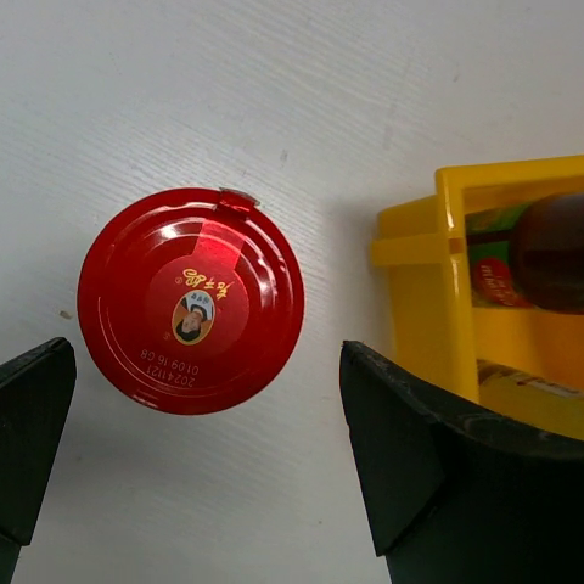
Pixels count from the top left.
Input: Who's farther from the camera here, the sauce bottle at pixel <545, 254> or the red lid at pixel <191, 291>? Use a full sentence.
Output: Of the sauce bottle at pixel <545, 254> and the red lid at pixel <191, 291>, the more remote from the camera is the sauce bottle.
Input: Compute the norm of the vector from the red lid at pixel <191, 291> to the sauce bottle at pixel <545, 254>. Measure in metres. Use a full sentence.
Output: The distance from the red lid at pixel <191, 291> to the sauce bottle at pixel <545, 254> is 0.149 m.
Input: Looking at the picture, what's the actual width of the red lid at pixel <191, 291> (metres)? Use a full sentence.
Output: Side to side, the width of the red lid at pixel <191, 291> is about 0.065 m.
